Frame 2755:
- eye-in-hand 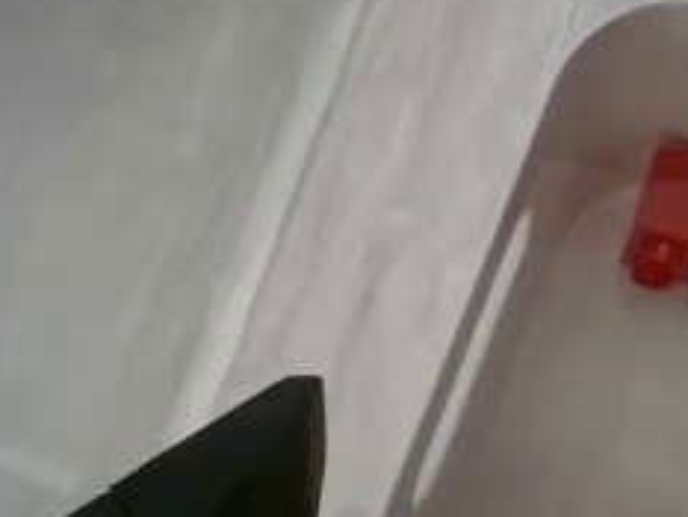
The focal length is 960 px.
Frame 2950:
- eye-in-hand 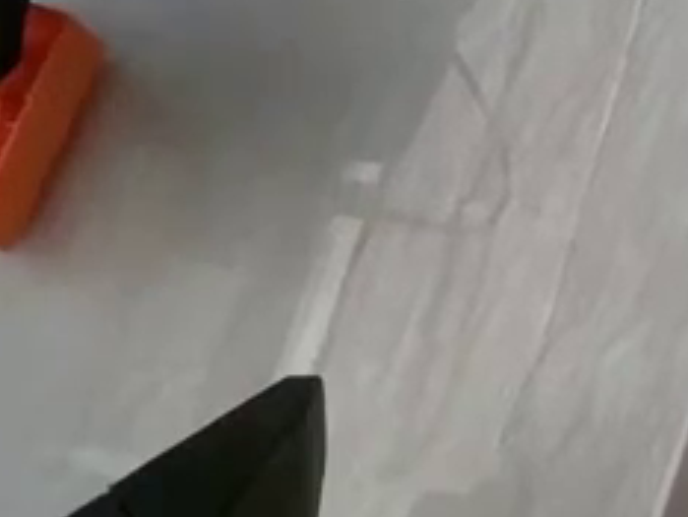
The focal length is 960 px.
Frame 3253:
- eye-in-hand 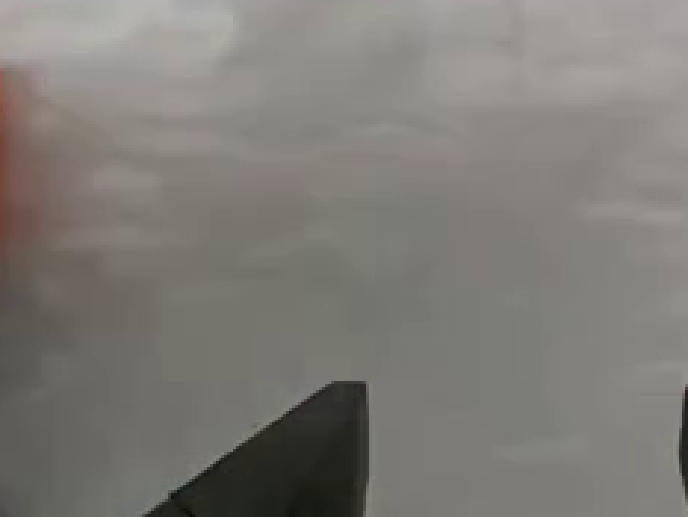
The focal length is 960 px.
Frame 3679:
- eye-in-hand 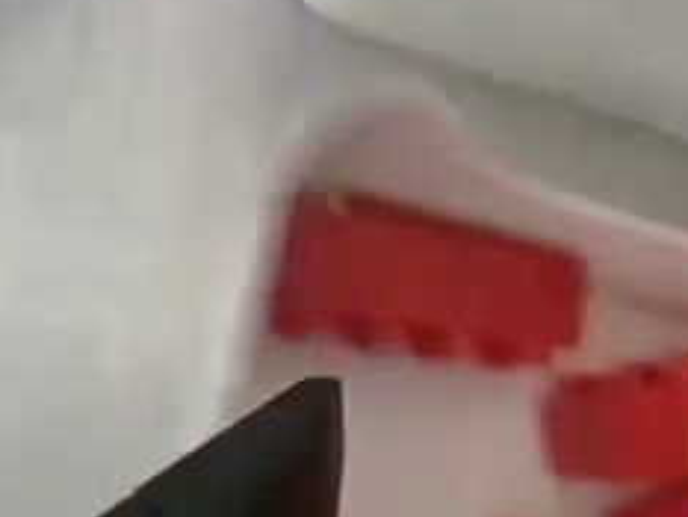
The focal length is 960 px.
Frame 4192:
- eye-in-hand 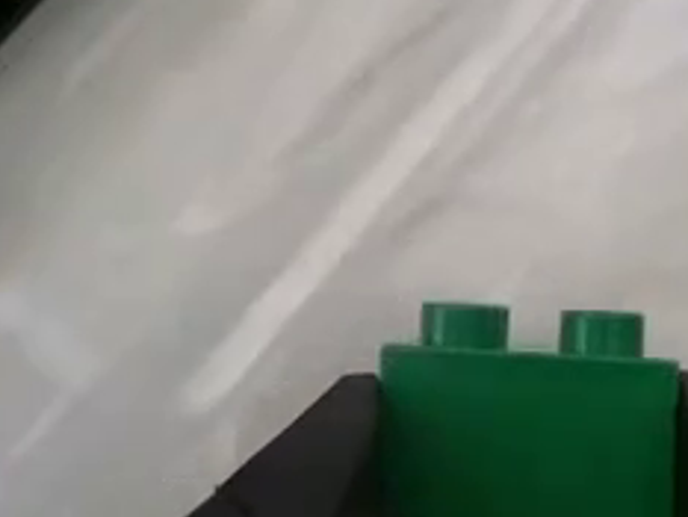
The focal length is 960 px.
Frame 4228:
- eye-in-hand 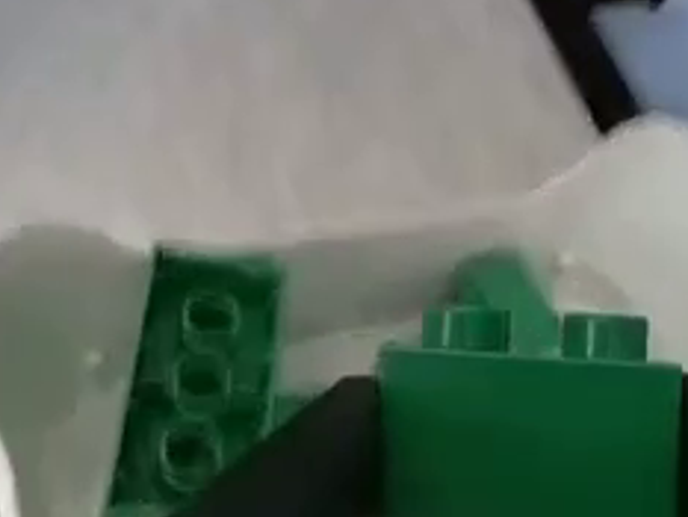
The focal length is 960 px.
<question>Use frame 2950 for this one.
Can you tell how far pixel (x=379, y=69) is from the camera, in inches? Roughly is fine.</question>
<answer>Around 10 inches.</answer>
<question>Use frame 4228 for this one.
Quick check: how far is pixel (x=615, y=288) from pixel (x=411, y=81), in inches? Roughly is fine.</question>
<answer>Around 5 inches.</answer>
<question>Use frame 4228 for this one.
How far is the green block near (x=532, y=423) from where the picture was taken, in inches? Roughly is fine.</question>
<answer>Around 4 inches.</answer>
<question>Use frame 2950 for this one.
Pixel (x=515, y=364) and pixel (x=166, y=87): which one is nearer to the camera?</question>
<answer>Pixel (x=515, y=364).</answer>
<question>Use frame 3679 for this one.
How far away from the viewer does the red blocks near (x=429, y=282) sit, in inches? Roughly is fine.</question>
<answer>Around 8 inches.</answer>
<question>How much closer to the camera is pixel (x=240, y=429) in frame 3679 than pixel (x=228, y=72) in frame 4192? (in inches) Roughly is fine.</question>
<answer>3 inches.</answer>
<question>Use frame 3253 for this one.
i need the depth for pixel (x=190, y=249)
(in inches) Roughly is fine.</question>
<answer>Around 7 inches.</answer>
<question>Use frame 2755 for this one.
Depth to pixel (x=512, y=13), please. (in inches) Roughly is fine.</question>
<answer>Around 10 inches.</answer>
